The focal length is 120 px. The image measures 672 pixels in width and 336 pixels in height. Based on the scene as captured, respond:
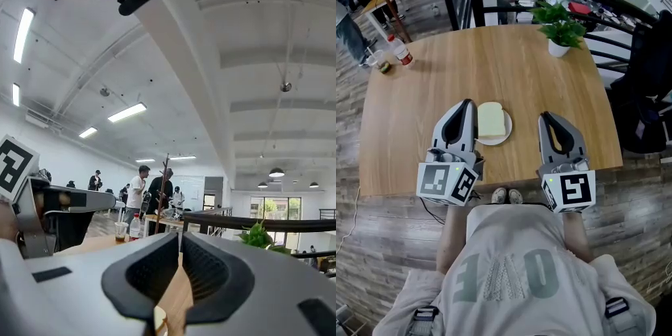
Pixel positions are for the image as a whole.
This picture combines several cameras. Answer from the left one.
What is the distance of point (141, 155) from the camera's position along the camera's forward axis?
23.306 feet

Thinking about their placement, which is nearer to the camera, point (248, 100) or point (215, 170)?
point (248, 100)

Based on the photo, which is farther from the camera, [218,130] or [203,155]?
[203,155]

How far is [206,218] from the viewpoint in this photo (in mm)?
809

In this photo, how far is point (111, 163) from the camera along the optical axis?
631.6cm

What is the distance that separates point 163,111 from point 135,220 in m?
3.66

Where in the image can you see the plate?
(159, 327)

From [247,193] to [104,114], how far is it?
752.6cm

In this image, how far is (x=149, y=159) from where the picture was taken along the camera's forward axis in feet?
22.07

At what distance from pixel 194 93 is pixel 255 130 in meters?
3.81

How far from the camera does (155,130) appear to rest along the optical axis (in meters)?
4.82

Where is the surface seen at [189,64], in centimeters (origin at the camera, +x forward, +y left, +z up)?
(83.6, -15.6, 87.1)

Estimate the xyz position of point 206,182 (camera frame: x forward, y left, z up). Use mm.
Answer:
(5740, -1896, -710)

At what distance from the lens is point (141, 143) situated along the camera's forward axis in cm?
617.5

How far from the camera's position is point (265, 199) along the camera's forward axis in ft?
16.63

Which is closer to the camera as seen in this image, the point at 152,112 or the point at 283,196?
the point at 152,112

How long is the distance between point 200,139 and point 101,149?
4.82 m

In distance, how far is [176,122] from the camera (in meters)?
4.20
